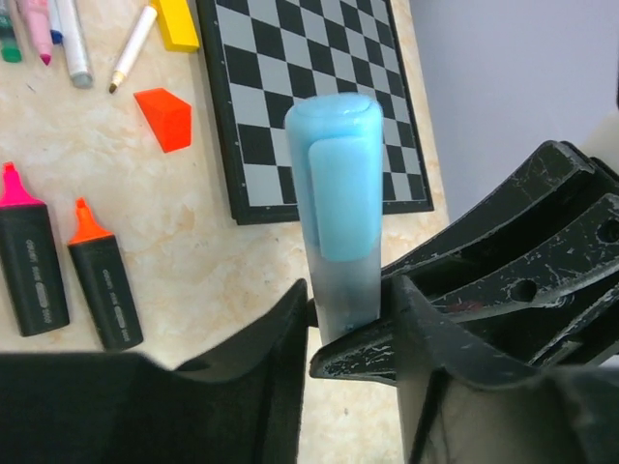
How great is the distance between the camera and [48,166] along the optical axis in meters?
0.279

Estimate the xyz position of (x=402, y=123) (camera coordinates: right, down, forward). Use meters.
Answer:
(0.125, -0.145, 0.548)

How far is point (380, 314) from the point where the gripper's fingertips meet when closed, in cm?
1.5

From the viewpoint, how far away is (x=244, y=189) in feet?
1.153

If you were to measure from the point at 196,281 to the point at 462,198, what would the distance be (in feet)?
1.626

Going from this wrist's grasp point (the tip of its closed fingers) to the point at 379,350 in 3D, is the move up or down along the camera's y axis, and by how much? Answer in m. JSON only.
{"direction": "down", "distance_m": 0.024}

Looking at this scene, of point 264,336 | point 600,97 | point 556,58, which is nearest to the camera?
point 264,336

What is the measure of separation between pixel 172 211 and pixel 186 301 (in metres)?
0.069

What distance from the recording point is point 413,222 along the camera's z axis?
0.554m

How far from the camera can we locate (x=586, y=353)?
146 millimetres

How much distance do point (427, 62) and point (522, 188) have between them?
64.8cm

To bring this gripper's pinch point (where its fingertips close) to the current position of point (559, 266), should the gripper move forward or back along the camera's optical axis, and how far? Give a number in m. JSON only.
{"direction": "back", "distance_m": 0.018}

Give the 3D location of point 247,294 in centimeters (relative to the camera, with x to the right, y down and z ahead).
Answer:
(-5.1, 5.3, 36.0)

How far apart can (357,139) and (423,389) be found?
58 millimetres

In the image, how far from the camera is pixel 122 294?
11.08 inches

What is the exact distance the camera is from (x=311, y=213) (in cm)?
11.2

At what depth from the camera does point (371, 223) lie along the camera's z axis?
11.6 cm

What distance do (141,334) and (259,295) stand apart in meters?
0.105

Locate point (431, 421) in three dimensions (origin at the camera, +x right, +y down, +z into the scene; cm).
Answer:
(2.3, 3.5, 7.5)

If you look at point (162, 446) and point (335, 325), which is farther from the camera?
point (335, 325)

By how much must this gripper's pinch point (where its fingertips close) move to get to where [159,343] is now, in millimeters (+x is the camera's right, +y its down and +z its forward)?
(-120, 59, 156)

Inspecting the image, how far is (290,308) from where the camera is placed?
11.1 cm

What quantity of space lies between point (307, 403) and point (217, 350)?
0.320 meters

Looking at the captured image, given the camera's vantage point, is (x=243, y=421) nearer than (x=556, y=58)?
Yes

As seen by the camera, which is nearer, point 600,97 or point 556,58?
point 600,97

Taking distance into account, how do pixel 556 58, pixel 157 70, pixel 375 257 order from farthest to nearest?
pixel 556 58
pixel 157 70
pixel 375 257

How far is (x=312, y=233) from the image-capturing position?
11.6cm
